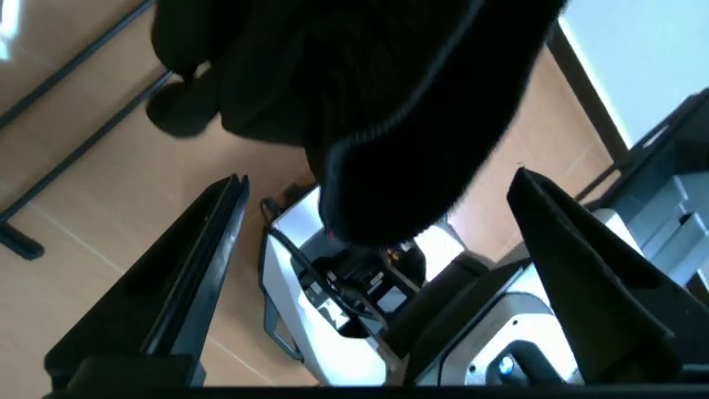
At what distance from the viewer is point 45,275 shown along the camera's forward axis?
0.98m

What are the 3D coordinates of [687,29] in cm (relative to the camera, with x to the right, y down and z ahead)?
(107.8, -54.8, 117.2)

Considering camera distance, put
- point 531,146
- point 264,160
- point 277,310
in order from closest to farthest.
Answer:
point 277,310 → point 264,160 → point 531,146

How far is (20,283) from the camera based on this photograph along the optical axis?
963 mm

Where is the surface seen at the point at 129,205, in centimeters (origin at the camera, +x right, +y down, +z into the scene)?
(-63.0, 1.6, 102.7)

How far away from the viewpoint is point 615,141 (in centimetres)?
150.7

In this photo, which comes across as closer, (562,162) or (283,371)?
(283,371)

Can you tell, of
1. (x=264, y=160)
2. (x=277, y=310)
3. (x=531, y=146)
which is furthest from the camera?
(x=531, y=146)

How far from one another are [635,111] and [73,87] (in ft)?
6.43

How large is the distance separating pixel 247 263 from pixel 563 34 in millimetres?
1410

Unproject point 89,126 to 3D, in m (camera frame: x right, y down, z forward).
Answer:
(-0.710, -0.197, 0.979)

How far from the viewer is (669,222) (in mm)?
398

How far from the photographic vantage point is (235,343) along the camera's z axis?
3.749 feet

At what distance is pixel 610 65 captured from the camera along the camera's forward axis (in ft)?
4.56

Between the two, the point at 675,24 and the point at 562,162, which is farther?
the point at 562,162

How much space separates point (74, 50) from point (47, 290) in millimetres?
648

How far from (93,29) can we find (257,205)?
0.64 m

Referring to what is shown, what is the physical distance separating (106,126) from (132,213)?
0.804 feet

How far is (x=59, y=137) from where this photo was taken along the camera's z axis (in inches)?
37.84

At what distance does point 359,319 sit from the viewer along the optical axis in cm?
103.9

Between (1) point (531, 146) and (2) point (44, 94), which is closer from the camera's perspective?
(2) point (44, 94)

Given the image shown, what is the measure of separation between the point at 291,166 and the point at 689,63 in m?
1.39

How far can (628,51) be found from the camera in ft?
4.31
